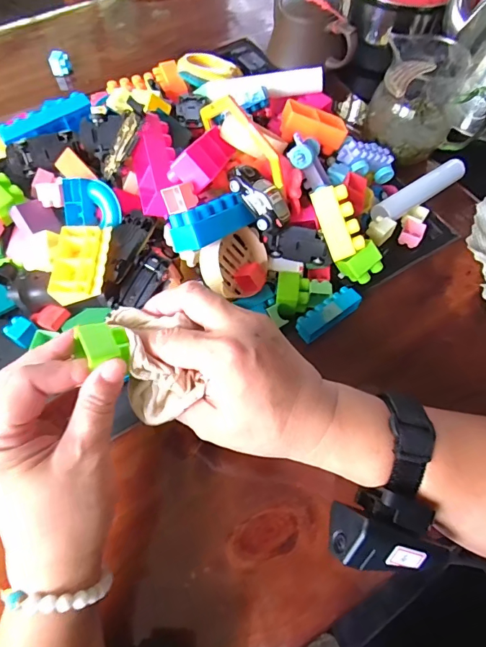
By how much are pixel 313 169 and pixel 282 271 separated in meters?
0.094

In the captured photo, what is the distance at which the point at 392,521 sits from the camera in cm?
23.9

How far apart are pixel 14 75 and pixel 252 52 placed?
0.310 meters

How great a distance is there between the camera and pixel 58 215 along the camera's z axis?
365 millimetres

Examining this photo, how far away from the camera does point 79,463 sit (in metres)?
0.217

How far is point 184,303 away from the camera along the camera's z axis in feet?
0.885

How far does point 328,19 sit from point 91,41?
30.7cm

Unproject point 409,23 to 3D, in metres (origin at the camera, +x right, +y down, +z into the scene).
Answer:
(0.200, -0.361, 0.501)

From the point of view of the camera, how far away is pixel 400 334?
0.372m

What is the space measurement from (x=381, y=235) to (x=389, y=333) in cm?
9.2

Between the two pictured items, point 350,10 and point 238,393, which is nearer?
point 238,393

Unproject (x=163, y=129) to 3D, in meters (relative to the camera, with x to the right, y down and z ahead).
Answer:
(-0.069, -0.169, 0.363)

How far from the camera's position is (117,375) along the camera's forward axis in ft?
0.799

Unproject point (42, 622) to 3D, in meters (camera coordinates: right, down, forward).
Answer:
(-0.096, 0.144, 0.200)

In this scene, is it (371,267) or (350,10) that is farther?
(350,10)

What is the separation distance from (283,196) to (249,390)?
187mm

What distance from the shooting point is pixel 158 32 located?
1.905 ft

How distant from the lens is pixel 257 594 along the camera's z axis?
27.8 centimetres

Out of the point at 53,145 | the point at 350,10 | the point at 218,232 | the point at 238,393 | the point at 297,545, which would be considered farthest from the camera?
the point at 350,10

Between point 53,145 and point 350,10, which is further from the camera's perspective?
point 350,10

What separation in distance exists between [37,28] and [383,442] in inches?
26.72

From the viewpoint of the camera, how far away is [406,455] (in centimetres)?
24.6

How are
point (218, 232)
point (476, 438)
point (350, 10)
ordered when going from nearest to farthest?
point (476, 438) < point (218, 232) < point (350, 10)
